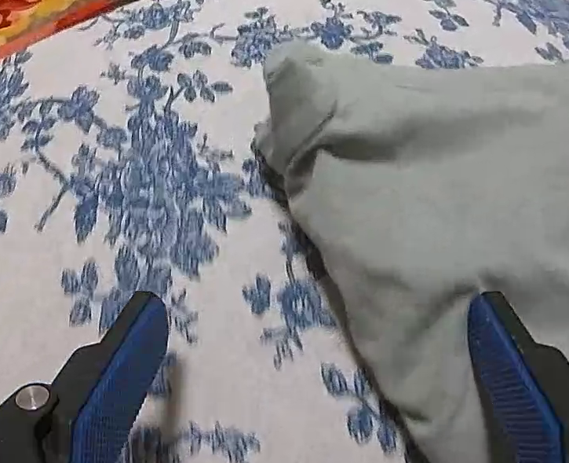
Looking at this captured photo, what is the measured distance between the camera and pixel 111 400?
0.09 meters

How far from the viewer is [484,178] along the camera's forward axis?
13.8cm

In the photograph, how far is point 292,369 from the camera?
13.2 cm

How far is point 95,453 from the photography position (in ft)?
0.25

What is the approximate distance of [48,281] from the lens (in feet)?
0.49

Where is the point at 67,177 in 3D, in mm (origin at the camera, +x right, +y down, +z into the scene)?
(-83, -19, 171)

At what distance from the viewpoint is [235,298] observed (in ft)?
0.47

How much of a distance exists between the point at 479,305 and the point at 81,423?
88mm

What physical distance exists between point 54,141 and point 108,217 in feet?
0.16

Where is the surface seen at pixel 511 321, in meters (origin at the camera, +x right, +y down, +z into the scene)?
(0.049, 0.020, 0.096)

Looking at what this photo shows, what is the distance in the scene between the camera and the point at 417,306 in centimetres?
11.9

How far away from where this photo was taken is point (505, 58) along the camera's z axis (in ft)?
0.63

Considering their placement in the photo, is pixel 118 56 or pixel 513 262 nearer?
pixel 513 262

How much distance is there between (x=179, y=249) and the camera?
0.504 feet

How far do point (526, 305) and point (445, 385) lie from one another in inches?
1.21

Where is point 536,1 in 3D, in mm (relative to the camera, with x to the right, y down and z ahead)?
(135, -121, 213)

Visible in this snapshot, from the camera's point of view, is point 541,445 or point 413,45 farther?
point 413,45

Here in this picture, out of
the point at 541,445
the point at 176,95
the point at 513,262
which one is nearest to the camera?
the point at 541,445

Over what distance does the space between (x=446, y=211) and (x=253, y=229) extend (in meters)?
0.06

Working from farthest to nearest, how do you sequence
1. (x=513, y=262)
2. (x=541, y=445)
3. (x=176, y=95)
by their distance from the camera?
(x=176, y=95) → (x=513, y=262) → (x=541, y=445)

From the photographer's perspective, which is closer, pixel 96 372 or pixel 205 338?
pixel 96 372

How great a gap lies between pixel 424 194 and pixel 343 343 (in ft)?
0.16
